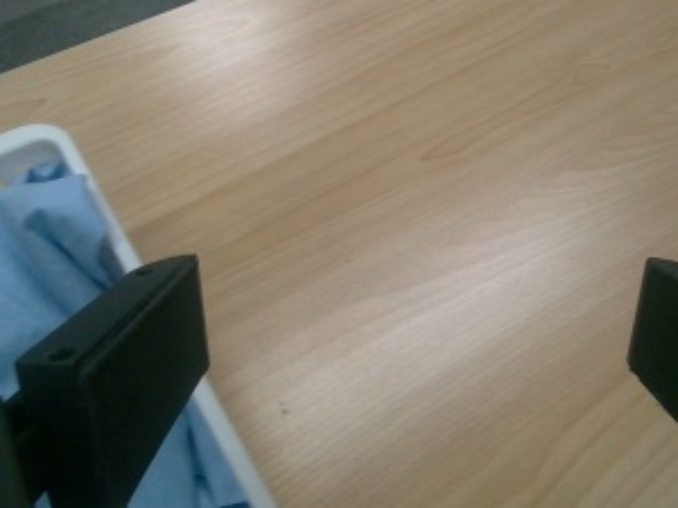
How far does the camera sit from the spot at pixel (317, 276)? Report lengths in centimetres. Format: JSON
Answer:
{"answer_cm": 25.7}
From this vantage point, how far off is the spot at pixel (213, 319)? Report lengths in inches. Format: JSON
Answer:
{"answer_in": 9.8}
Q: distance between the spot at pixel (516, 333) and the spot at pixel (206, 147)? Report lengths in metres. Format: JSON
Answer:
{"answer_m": 0.207}
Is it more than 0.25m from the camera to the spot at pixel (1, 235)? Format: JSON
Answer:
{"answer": false}
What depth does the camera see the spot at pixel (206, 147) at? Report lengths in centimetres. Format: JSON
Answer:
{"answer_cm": 30.3}
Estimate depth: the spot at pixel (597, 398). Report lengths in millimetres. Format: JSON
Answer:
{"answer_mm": 220}
